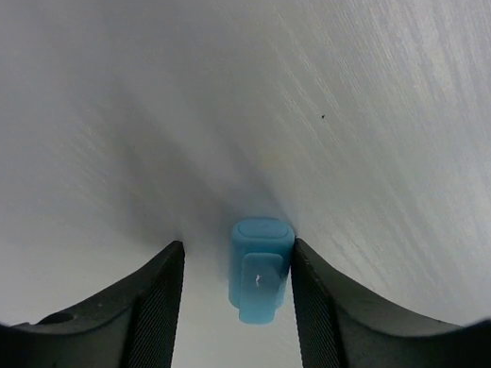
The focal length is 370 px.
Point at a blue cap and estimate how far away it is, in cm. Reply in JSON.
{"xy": [262, 241], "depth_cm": 13.1}
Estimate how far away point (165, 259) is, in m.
0.125
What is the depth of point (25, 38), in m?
0.101
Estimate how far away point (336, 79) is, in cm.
10.9
